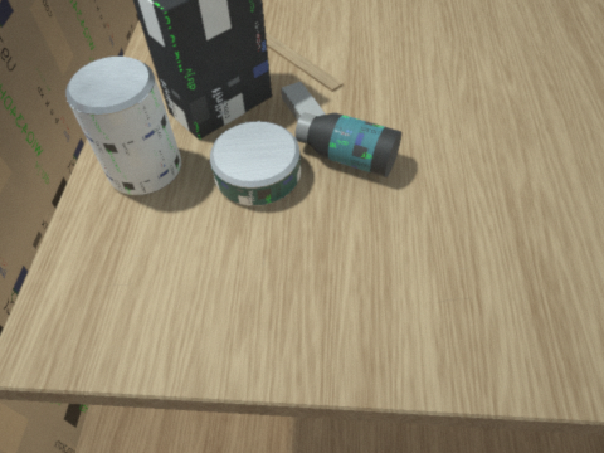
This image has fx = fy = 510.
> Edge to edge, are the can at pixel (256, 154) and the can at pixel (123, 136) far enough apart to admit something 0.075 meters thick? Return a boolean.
false
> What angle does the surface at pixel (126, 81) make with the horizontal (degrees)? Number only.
0
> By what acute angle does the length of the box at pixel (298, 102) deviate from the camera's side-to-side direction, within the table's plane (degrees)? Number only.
64
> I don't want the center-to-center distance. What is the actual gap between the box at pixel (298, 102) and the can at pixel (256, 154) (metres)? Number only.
0.033
